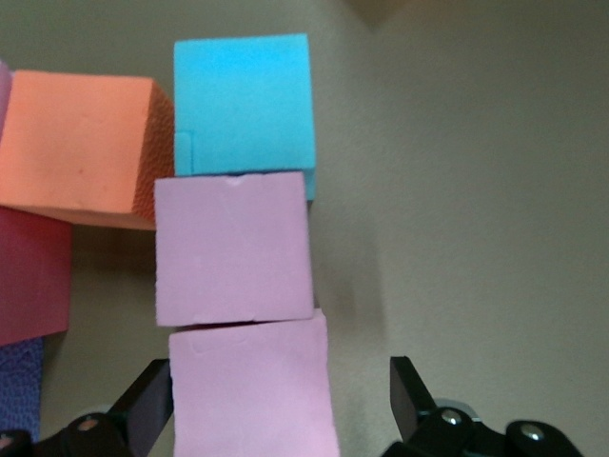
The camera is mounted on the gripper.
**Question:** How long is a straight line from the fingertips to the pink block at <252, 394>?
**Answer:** about 3.1 centimeters

